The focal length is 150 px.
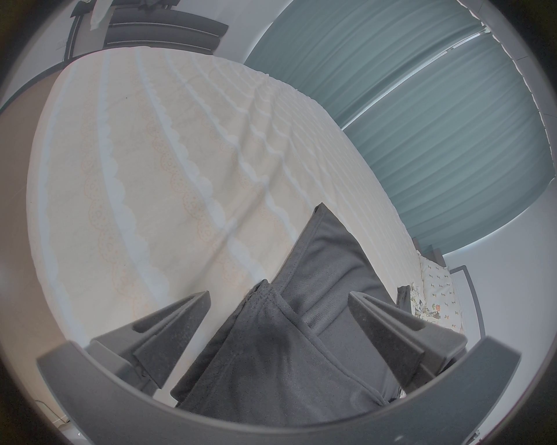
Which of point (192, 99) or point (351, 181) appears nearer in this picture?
point (192, 99)

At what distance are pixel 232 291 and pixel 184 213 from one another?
0.261ft

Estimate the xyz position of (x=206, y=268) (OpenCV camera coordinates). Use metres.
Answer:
(-0.059, 0.038, 0.114)

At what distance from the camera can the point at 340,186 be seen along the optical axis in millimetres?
379

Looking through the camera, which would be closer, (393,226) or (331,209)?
(331,209)

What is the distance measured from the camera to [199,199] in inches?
5.30

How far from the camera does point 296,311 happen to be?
135mm

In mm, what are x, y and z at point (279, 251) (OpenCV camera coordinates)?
(2, 33, 168)

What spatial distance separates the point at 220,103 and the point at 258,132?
9.4cm

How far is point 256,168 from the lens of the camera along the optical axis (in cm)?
20.3

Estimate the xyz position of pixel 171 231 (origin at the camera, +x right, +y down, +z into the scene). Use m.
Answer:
(-0.087, 0.007, 0.108)

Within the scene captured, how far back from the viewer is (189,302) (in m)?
0.076

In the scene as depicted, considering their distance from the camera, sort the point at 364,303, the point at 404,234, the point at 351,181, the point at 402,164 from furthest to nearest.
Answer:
the point at 402,164 → the point at 404,234 → the point at 351,181 → the point at 364,303

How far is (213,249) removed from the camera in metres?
0.125

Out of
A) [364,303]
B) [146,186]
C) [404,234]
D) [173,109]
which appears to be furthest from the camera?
[404,234]

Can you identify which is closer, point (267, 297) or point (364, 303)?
point (364, 303)

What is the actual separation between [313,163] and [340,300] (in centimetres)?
28.6

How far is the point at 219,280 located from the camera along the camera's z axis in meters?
0.116

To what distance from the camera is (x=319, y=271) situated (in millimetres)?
183

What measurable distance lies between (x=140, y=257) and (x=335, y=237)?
0.806 ft

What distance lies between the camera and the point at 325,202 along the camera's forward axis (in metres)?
0.285

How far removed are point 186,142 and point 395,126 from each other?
1.626 metres

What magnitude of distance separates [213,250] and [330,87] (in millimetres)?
1740
